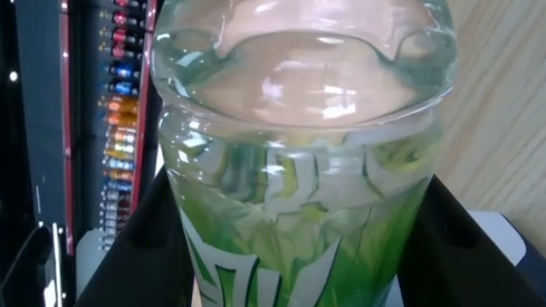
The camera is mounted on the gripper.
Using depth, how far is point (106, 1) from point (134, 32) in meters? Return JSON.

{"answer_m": 0.17}

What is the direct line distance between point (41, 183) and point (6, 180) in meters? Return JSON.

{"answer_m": 1.66}

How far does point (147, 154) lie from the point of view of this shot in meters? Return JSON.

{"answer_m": 1.98}

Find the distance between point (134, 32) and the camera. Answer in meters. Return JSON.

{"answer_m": 1.65}

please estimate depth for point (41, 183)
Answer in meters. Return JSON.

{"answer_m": 2.03}

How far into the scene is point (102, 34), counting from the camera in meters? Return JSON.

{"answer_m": 1.66}

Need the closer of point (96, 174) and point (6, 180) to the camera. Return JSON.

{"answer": "point (96, 174)"}

